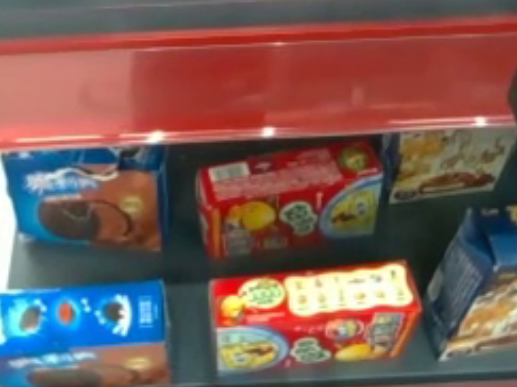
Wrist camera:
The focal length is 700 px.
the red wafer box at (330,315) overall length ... 5 inches
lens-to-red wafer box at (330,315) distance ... 18 inches
